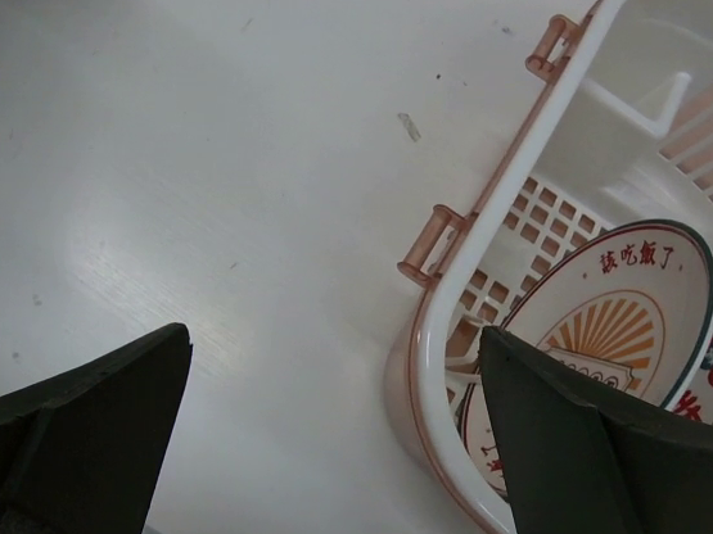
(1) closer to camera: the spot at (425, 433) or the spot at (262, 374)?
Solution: the spot at (425, 433)
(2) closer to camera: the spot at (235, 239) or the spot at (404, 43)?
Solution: the spot at (235, 239)
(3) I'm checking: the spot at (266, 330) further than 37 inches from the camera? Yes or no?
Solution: no
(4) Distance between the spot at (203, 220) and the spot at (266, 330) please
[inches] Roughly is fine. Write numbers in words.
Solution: four inches
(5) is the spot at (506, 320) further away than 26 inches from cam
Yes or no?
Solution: no
